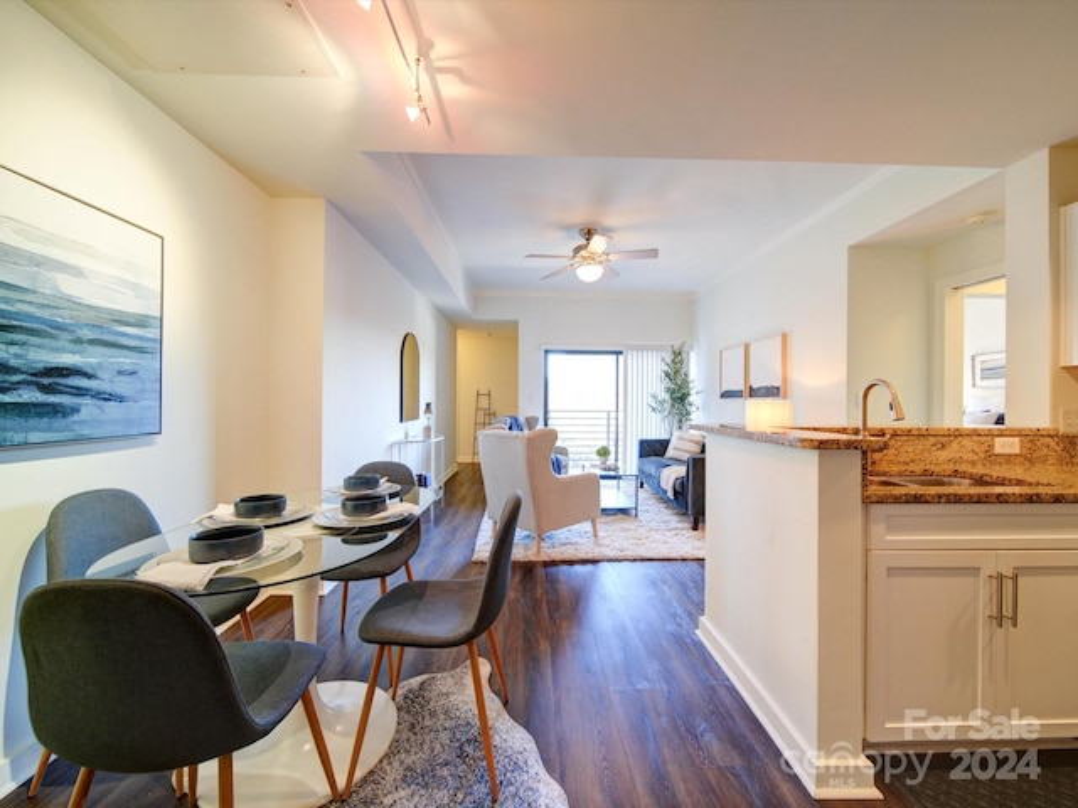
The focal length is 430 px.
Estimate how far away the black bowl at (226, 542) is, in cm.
115.0
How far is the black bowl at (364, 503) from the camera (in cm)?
150.5
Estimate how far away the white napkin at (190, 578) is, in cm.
106.4
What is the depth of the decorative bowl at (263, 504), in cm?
149.9
